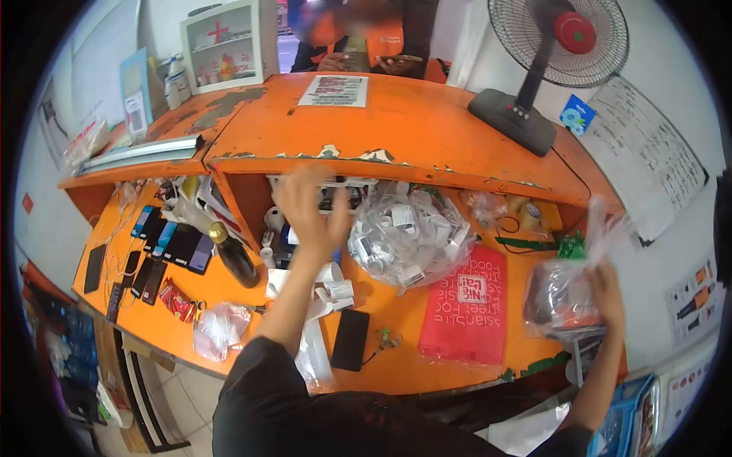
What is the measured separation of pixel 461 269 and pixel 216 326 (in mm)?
710

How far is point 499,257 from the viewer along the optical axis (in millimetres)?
715

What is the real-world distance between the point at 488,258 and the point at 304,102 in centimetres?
70.2

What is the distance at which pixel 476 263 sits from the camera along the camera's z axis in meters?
0.666

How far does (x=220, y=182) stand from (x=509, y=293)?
83.7 cm

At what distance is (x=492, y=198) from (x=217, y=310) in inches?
39.37

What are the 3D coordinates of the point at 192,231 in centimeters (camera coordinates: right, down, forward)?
(-60.6, 0.8, 60.8)

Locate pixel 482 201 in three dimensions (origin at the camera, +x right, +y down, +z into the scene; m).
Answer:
(0.394, -0.101, 0.790)

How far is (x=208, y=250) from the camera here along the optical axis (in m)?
0.616

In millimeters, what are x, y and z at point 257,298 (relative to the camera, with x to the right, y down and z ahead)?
(-325, 193, 578)

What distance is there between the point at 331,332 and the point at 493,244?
0.610 meters

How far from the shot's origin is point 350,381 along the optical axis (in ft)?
1.546

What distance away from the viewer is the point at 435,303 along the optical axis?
59.6 cm

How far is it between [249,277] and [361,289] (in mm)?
312

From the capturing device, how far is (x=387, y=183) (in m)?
0.649

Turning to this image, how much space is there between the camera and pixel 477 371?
19.14 inches

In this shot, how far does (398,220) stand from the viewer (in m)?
0.576

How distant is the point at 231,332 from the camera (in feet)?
1.581
